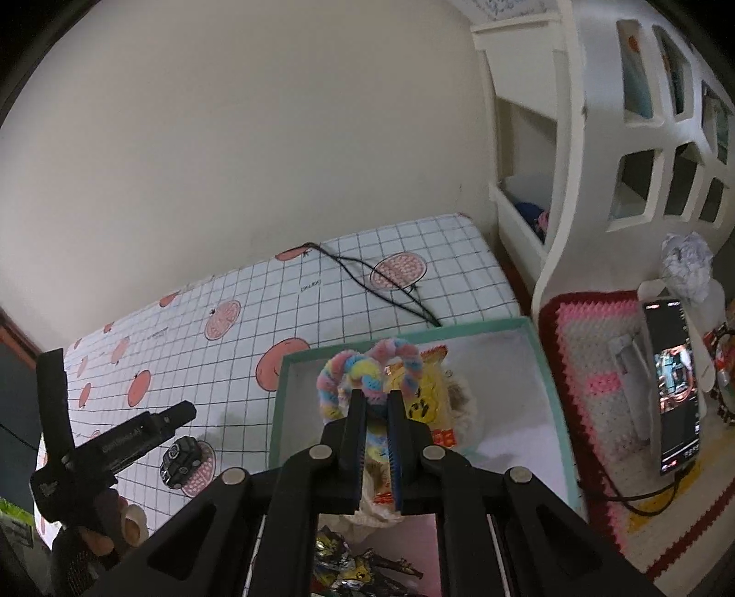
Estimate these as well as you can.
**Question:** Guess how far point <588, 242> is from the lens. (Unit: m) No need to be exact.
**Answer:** Roughly 0.17 m

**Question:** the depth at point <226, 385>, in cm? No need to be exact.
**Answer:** Roughly 30 cm

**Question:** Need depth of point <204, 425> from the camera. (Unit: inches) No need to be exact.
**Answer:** Roughly 11 in

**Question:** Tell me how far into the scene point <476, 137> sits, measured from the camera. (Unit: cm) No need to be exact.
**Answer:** Roughly 35 cm

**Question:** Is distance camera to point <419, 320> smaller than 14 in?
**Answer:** Yes

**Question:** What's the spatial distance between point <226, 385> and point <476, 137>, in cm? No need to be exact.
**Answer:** Roughly 50 cm

